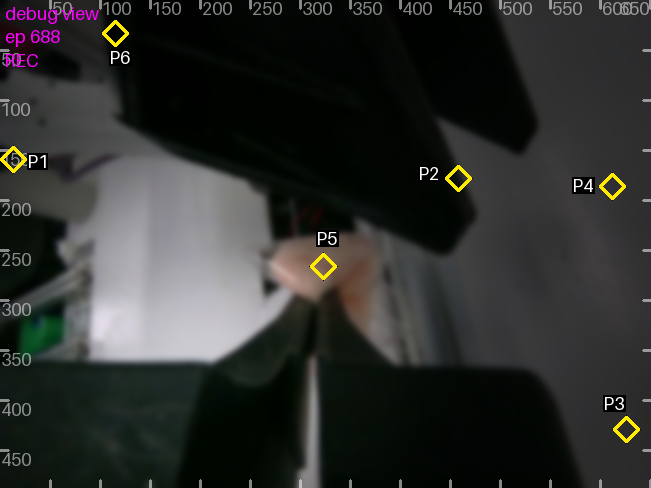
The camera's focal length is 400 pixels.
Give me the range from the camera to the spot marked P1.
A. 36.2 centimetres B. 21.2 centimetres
A
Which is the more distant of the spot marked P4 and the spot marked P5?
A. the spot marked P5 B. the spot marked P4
B
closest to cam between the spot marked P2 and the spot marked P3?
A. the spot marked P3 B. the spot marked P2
B
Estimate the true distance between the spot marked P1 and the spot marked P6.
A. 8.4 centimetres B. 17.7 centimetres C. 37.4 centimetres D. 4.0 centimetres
C
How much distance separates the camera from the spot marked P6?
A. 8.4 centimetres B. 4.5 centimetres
A
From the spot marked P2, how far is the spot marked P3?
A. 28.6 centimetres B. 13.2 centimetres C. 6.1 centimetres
A
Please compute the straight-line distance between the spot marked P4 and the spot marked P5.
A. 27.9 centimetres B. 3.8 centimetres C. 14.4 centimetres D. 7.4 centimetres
A
